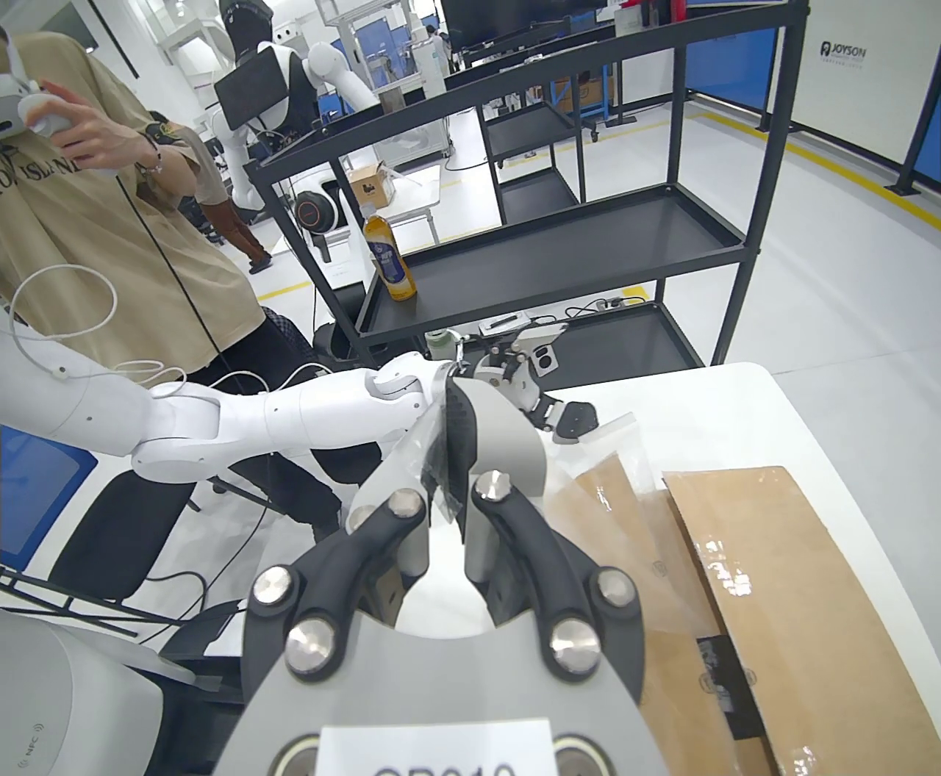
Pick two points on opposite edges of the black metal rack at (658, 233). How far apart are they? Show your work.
Physical size ≈ 81.0 cm
Edge pixels: (299, 256), (777, 177)
Apparent size = √((777 - 299)² + (256 - 177)²) = 484 px
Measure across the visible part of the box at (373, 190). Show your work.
Physical size ≈ 20.5 cm
Edge pixels: (366, 167), (379, 207)
Apparent size = √((379 - 366)² + (207 - 167)²) = 42 px
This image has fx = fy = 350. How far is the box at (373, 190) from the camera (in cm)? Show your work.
Depth = focal length × physical size / apparent size = 350 × 20.5 / 42 = 170.8 cm
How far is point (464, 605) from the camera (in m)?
0.448
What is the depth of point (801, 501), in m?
0.283
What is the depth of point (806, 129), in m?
2.074
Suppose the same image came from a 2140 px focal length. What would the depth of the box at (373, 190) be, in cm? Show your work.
Depth = focal length × physical size / apparent size = 2140 × 20.5 / 42 = 1044.5 cm
